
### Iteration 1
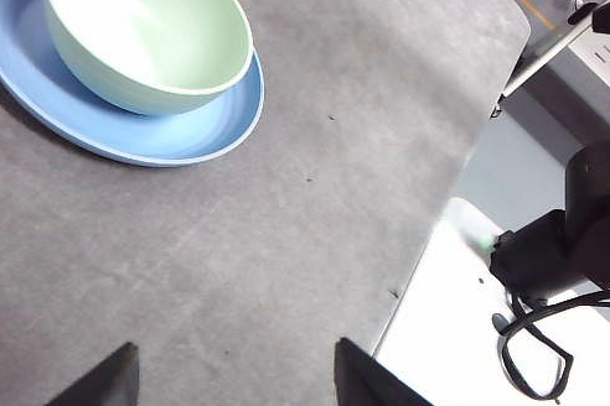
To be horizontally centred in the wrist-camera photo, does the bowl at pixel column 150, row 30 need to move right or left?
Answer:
Right
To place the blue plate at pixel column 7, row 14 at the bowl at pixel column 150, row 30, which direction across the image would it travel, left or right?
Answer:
Right

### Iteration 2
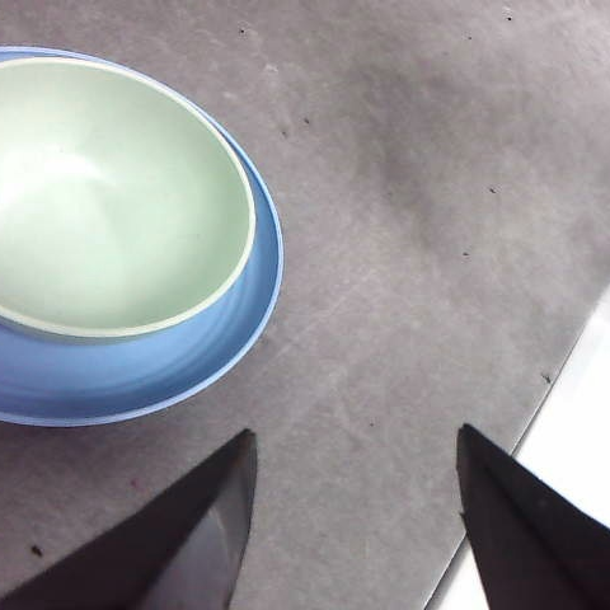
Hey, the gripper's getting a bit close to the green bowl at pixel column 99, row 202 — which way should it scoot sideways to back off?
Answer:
Right
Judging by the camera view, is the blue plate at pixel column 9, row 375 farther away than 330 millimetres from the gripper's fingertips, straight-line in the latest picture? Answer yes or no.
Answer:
No
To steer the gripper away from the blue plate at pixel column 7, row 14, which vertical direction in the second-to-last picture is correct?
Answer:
Down
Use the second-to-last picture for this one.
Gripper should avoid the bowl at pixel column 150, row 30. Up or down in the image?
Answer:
Down
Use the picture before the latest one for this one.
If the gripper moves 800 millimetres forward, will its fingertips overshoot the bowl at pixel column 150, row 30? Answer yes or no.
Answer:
Yes
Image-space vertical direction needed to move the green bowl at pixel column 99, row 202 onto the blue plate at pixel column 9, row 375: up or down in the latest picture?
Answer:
Down
